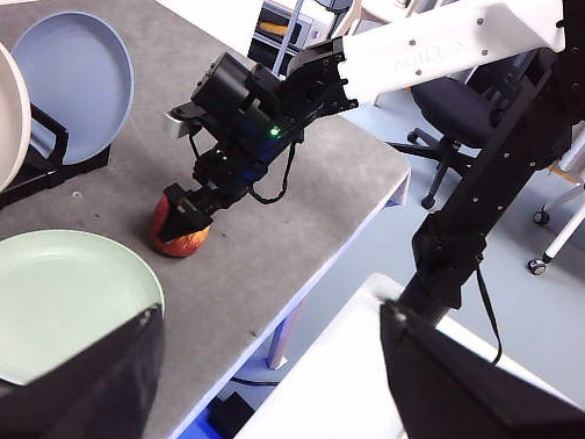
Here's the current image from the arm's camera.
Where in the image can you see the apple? (180, 236)
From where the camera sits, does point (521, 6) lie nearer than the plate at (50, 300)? yes
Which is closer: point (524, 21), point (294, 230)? point (524, 21)
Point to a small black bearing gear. not in view
